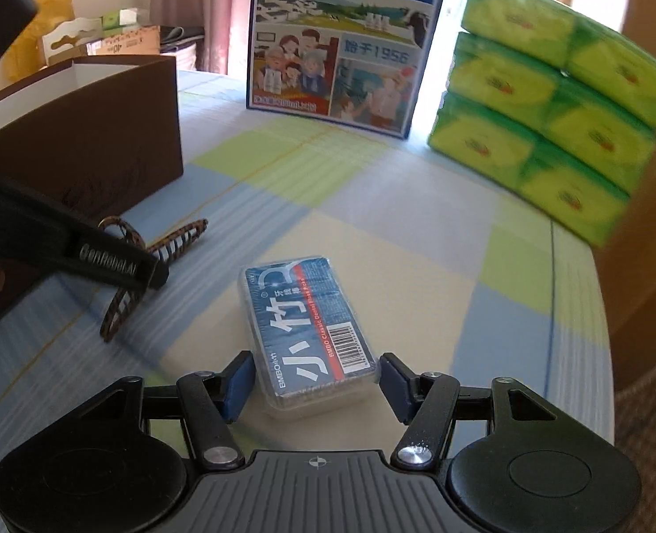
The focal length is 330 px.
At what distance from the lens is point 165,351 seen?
0.167 m

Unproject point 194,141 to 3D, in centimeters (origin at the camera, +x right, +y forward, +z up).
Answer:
(-15.0, 33.6, 14.4)

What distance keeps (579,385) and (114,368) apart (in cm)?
31.2

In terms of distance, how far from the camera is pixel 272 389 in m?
0.112

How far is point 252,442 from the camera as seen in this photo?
141 millimetres

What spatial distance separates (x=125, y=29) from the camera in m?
0.882

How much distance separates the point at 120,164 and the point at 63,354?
0.149m

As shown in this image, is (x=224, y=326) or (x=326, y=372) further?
(x=224, y=326)

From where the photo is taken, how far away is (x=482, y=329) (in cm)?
20.7

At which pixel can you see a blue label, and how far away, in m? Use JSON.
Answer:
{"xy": [305, 320], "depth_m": 0.131}

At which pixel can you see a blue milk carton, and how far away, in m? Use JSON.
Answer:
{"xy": [340, 54], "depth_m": 0.337}

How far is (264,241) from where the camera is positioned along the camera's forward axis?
23.8 cm

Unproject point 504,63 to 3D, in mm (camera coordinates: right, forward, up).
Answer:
(198, 278, 228)

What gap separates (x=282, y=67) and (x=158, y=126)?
0.680 ft

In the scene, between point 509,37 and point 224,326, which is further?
point 509,37

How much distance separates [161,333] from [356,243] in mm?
151

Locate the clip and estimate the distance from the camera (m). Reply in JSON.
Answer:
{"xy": [177, 240], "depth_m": 0.216}

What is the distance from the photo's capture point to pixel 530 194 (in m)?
0.334

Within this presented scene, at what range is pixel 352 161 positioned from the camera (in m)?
0.339

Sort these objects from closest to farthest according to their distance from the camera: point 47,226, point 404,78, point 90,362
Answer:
point 47,226
point 90,362
point 404,78
